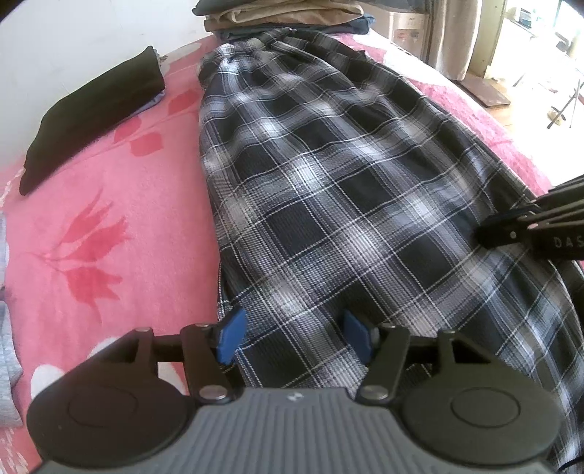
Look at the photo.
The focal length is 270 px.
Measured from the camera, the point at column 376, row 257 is 14.9 cm away.
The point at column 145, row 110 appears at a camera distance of 29.9 cm.
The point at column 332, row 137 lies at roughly 19.4 cm from the camera.
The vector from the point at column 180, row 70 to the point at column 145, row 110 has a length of 10.1 cm.
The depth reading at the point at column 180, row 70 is 33.4 cm.
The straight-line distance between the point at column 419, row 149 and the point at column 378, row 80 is 10.4 cm.
